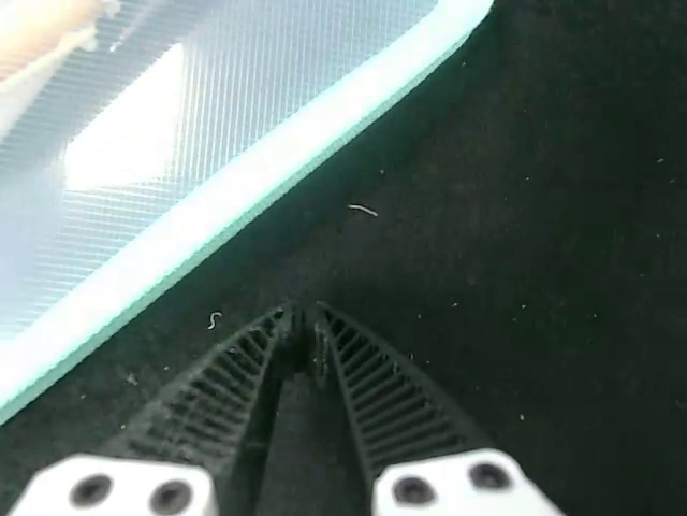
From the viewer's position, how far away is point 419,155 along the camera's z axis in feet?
0.476

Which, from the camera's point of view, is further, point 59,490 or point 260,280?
point 260,280

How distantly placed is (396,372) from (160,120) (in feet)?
0.327

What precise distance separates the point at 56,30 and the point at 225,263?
85mm

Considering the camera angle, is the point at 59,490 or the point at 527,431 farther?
the point at 527,431

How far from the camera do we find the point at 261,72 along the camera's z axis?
14.6cm

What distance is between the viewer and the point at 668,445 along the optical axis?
138 mm

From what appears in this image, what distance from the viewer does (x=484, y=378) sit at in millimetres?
140

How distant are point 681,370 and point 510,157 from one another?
0.256 feet

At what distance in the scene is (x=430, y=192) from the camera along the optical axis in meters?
0.144

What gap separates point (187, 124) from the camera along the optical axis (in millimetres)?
144

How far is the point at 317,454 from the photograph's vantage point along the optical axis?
0.138 meters

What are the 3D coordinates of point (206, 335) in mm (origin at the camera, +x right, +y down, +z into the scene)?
(-37, 24, 139)

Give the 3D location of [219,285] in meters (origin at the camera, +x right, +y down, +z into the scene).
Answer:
(-0.034, 0.010, 0.141)

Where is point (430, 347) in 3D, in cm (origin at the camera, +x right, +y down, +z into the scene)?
(2.7, 2.8, 14.0)

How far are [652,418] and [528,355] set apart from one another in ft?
0.128

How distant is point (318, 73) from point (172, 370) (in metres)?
0.096

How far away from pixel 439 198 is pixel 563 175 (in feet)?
0.122

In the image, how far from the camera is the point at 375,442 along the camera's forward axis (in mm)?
86

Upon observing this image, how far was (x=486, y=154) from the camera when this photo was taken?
146 millimetres
